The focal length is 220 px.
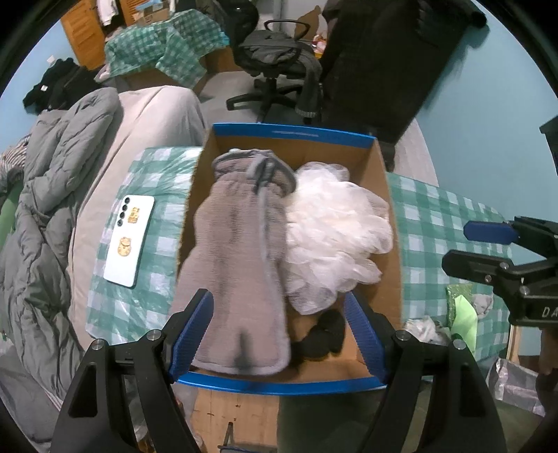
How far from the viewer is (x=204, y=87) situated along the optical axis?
1.43 m

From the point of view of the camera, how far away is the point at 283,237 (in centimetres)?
19.5

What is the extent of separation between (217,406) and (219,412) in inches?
1.54

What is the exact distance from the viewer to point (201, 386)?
0.15 m

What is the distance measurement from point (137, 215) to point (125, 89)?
1692mm

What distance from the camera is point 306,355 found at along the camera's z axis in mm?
238

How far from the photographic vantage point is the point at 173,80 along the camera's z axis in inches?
41.67

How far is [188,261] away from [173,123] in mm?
874

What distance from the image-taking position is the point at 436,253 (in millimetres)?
321

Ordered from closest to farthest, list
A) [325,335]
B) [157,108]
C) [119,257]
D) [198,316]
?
1. [198,316]
2. [325,335]
3. [119,257]
4. [157,108]

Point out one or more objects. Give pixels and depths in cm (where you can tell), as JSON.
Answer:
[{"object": "office chair", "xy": [275, 62], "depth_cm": 79.6}, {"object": "white mesh bath pouf", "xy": [334, 227]}, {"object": "white phone", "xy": [128, 240], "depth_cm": 29.6}, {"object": "drawstring", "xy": [233, 251], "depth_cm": 18.1}, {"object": "green packet", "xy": [460, 313]}, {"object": "grey quilt", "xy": [45, 208]}]

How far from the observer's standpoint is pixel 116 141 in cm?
66.6

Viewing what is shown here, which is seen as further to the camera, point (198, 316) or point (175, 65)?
point (175, 65)

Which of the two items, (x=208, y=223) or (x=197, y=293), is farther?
(x=208, y=223)

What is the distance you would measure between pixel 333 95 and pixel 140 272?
1045 millimetres

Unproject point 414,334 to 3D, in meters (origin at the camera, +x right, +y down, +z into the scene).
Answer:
(0.193, 0.141, 0.234)

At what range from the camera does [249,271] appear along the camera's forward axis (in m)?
0.17

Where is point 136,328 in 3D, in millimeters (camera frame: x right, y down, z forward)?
(-220, 146, 257)
